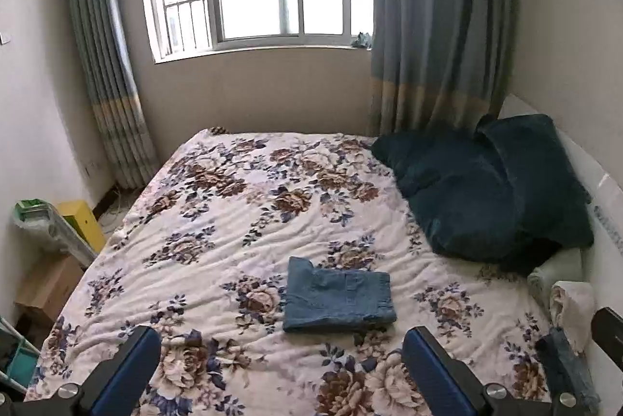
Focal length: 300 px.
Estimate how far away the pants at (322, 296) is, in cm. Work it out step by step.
Real size ≈ 33.3 cm
Edges: (284, 294), (392, 301)
Size in the image = √((392 - 284)² + (301 - 294)²) = 108 px
Distance = focal length · real size / size in the image = 300 · 33.3 / 108 = 92.5 cm
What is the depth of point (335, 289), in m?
0.900
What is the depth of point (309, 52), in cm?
159.4
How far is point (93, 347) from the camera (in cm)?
77.5
